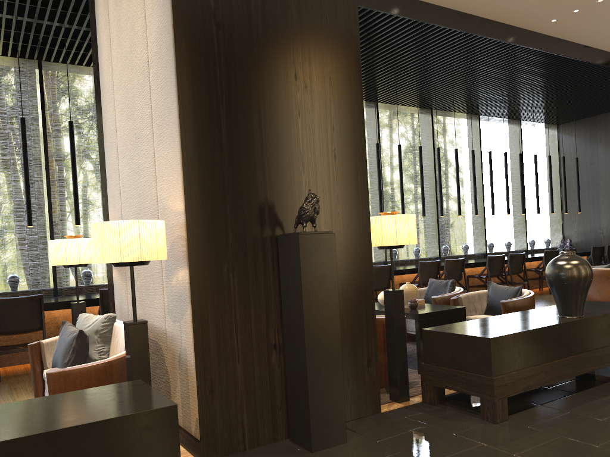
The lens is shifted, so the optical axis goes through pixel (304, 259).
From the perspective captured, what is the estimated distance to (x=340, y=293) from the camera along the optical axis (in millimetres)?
3351

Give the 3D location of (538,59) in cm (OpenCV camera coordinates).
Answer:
(375, -321, 847)

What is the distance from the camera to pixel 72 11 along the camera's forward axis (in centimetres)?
604

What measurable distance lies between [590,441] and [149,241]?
2.55m

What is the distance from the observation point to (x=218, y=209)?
292 cm

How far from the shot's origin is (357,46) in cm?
345

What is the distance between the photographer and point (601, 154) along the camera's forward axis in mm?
12695

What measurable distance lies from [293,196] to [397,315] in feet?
3.87

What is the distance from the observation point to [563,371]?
11.6 ft

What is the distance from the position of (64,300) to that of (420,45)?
587cm

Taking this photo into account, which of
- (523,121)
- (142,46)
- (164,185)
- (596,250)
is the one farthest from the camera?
(523,121)

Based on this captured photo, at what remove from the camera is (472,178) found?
482 inches

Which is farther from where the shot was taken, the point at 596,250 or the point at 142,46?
the point at 596,250

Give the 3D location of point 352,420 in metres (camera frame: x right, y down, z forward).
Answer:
(0.30, 1.03, 3.39)

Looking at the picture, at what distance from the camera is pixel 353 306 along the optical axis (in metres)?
3.40

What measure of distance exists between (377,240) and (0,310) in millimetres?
3962

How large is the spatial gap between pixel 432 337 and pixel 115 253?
6.97 feet

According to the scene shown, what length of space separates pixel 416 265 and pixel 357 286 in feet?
21.4

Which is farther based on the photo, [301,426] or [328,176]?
[328,176]

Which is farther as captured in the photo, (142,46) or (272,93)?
(142,46)

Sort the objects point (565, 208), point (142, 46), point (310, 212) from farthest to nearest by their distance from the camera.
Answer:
1. point (565, 208)
2. point (142, 46)
3. point (310, 212)

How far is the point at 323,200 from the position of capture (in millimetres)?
3295

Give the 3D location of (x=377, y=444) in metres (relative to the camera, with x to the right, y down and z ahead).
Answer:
(0.41, 1.03, 2.95)
